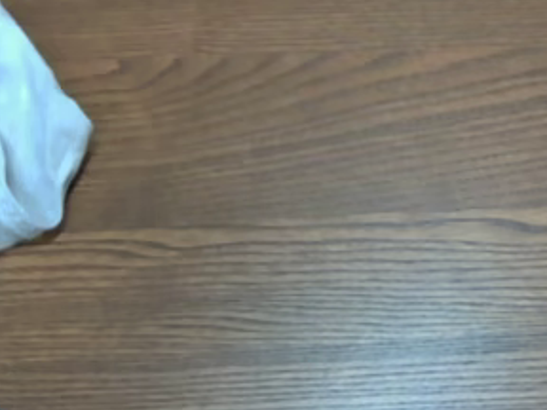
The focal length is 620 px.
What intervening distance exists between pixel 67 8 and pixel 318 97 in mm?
182

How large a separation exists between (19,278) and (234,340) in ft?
0.392

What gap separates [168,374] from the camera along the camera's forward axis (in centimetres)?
30.6

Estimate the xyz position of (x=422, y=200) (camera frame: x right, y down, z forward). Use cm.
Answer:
(8.5, -0.3, 34.8)

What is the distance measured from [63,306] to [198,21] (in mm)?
206

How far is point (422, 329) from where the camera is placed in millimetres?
312

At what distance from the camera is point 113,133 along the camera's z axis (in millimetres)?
374

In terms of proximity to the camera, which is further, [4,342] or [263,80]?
[263,80]

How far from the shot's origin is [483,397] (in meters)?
0.295

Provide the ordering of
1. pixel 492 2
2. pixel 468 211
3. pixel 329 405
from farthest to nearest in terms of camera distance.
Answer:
1. pixel 492 2
2. pixel 468 211
3. pixel 329 405

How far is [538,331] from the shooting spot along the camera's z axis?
31.0cm

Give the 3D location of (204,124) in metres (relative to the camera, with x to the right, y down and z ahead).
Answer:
(-0.041, -0.048, 0.376)

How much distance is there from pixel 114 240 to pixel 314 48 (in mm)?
176

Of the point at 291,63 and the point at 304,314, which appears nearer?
the point at 304,314

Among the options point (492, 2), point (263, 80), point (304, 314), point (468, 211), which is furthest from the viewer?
point (492, 2)

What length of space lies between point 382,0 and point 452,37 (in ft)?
0.180

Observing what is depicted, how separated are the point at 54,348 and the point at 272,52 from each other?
22.1 centimetres

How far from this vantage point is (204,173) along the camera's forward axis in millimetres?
360

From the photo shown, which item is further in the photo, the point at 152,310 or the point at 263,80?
the point at 263,80

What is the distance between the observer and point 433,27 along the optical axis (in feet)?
1.342

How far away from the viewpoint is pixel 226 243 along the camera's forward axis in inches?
13.32

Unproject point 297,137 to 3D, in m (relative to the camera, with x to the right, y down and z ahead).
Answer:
(0.015, -0.040, 0.370)

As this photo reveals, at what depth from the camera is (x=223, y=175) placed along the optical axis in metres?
0.359
